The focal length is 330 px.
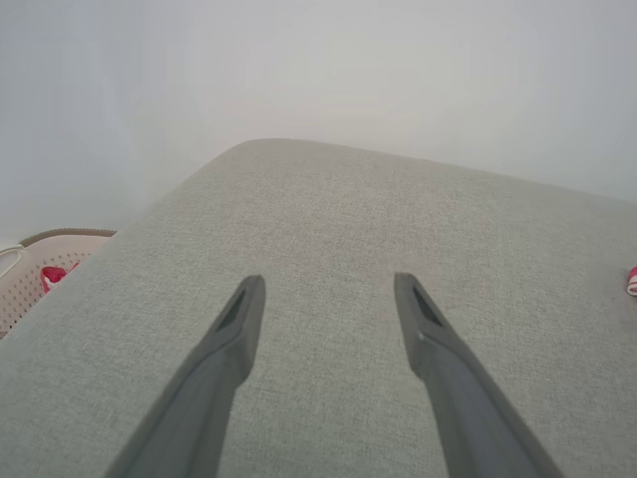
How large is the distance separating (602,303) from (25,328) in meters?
0.416

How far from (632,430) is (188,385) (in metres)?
0.239

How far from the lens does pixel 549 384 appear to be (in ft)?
0.613

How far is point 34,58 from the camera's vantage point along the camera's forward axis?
0.520 metres

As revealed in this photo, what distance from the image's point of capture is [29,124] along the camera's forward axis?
54.1cm

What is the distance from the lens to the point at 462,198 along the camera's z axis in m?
0.321

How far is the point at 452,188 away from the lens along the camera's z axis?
0.335m

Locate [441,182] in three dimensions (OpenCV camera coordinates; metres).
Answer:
(0.134, -0.061, 0.345)

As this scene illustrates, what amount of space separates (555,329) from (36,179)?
770 millimetres

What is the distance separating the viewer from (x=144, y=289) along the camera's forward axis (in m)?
0.253

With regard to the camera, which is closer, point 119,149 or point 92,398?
point 92,398

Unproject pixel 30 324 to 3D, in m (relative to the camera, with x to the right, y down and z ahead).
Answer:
(-0.208, 0.062, 0.238)

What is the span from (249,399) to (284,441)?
1.22 inches

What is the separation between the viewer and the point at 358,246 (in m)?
0.274

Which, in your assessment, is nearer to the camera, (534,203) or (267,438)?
(267,438)

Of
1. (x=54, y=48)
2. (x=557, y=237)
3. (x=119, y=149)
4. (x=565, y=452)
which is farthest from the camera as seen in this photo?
(x=119, y=149)

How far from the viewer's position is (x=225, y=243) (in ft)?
0.947

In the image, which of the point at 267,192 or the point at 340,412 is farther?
the point at 267,192

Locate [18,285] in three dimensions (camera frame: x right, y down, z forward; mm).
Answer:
(-501, 77, 549)

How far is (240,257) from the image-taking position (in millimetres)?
274

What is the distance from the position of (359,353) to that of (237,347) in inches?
5.69

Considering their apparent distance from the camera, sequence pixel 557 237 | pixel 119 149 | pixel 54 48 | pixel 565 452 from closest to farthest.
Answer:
pixel 565 452
pixel 557 237
pixel 54 48
pixel 119 149

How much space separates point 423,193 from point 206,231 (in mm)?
217
